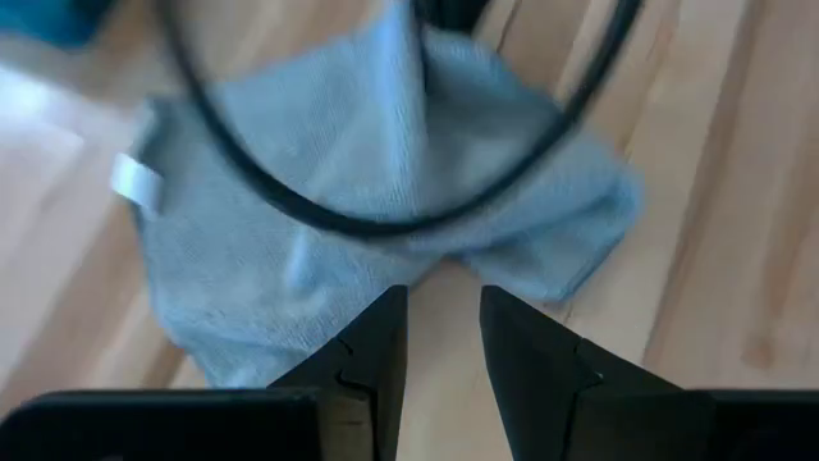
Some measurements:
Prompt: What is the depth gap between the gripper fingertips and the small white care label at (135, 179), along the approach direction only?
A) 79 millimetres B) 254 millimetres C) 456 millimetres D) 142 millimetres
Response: D

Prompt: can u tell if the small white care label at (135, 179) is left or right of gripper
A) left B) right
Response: A

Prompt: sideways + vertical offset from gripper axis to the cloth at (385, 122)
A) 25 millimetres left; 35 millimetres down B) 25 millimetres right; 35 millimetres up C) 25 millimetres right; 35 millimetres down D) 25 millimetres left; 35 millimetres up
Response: D

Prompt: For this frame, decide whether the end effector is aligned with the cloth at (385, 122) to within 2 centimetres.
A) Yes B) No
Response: B

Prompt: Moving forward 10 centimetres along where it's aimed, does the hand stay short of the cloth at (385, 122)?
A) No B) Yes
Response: B

